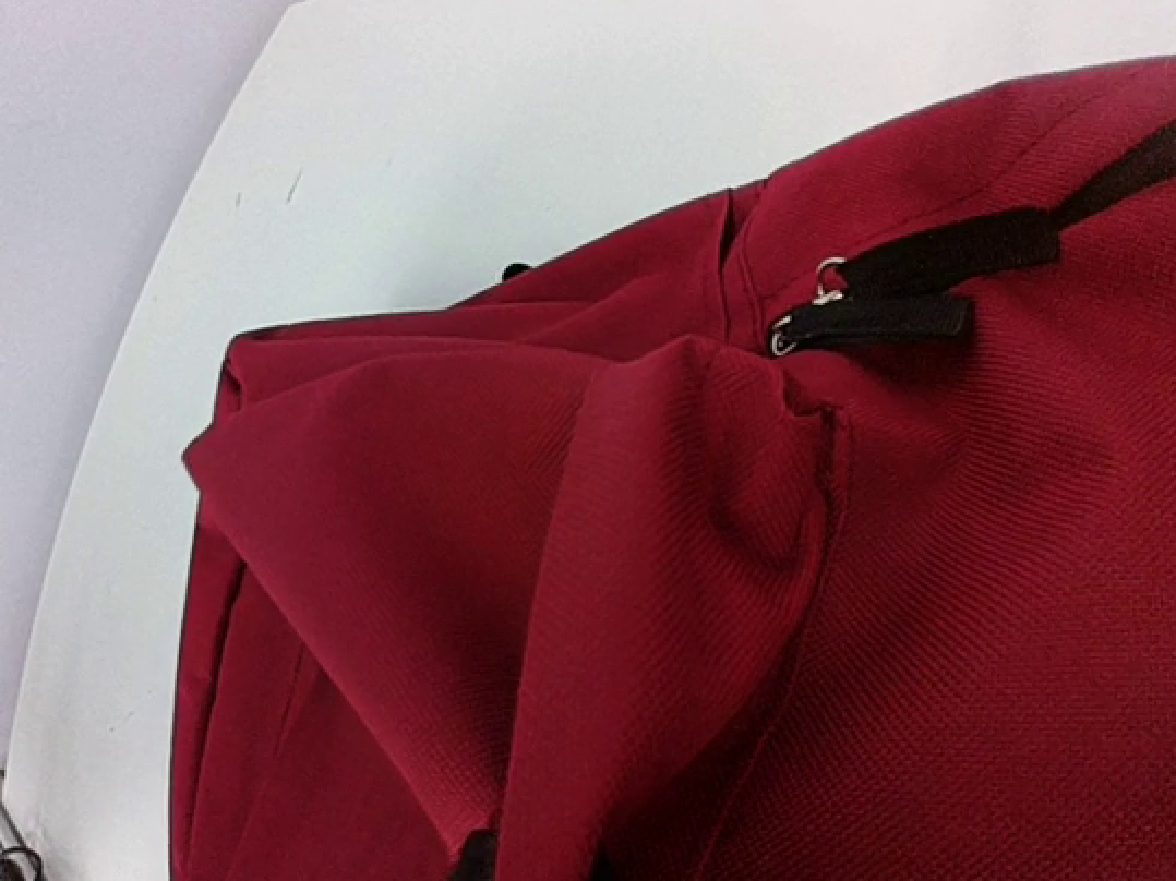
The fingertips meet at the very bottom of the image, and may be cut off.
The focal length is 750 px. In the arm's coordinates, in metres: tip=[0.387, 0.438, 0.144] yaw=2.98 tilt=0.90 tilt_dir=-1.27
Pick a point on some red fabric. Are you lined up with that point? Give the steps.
Red fabric: pixel (633, 611)
Going straight down, the gripper lands at: (568, 855)
Gap right in the picture ~ 0.009 m
Gap up in the picture ~ 0.034 m
Picture right, in the arm's axes = (cos(yaw), sin(yaw)) = (cos(2.98), sin(2.98)) = (-0.987, 0.161)
Picture up, in the arm's axes = (-sin(yaw), cos(yaw)) = (-0.161, -0.987)
Move = gap right * picture right + gap up * picture up = 0.009 * (-0.987, 0.161) + 0.034 * (-0.161, -0.987) = (-0.014, -0.032) m
Target = tip + move = (0.387, 0.438) + (-0.014, -0.032) = (0.373, 0.406) m
Length of the move = sqrt((-0.014)**2 + (-0.032)**2) = 0.035 m
Lined up (within 0.02 m)? 0.035 >= 0.02, so no
